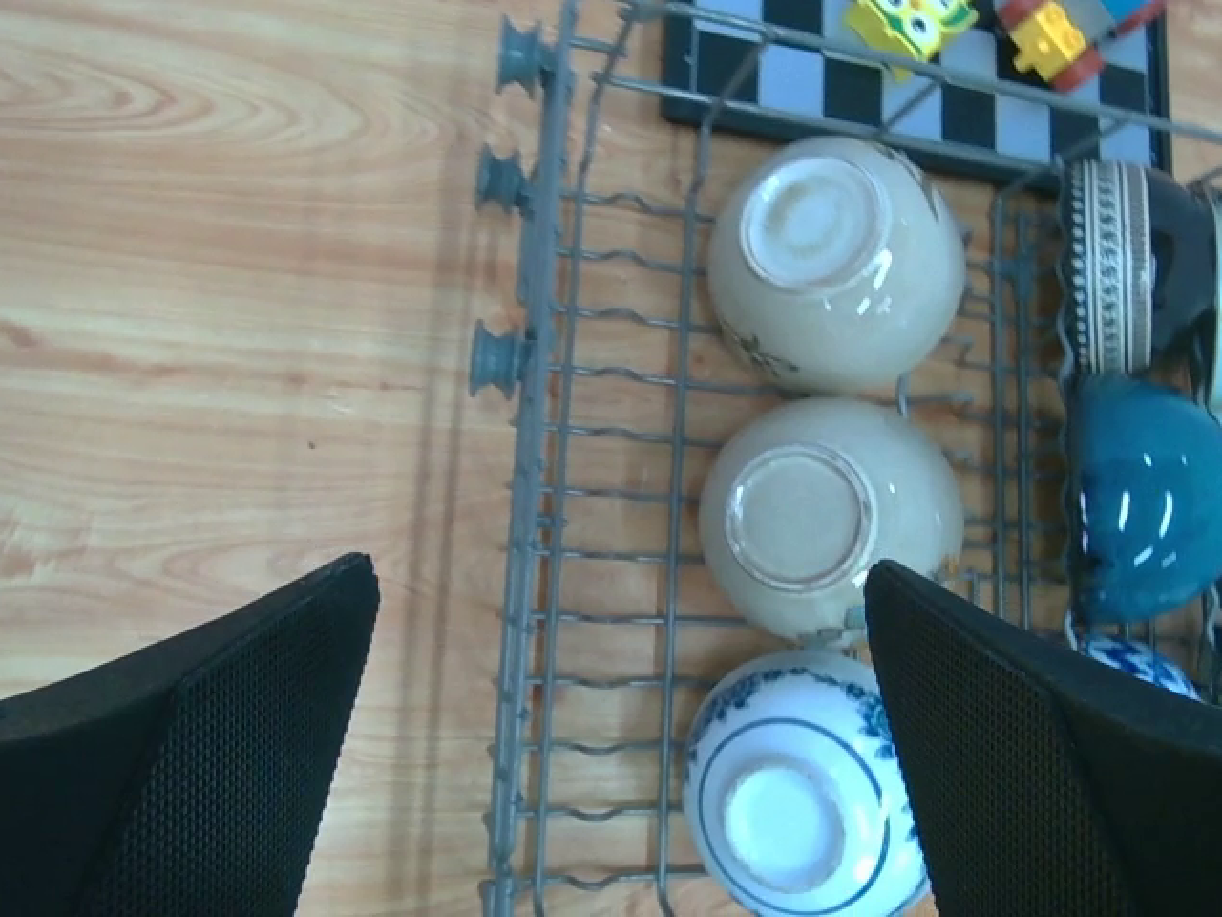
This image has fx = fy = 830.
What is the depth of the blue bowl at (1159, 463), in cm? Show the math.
True size ≈ 10.3 cm
Edge pixels: (1150, 383), (1163, 612)
Apparent size = sqrt((1163 - 1150)^2 + (612 - 383)^2) = 229 px
Depth = focal length * true size / apparent size = 830 * 10.3 / 229 = 37.3 cm
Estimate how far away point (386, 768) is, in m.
0.359
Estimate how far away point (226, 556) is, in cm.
35.3
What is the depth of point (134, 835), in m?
0.075
